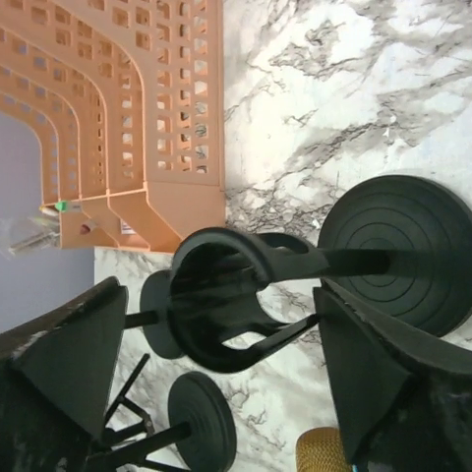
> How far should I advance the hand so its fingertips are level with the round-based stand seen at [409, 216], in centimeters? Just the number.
8.2
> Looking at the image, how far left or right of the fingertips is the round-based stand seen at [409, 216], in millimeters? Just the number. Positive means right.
115
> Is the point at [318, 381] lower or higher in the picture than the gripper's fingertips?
lower
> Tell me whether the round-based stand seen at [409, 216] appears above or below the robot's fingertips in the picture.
above
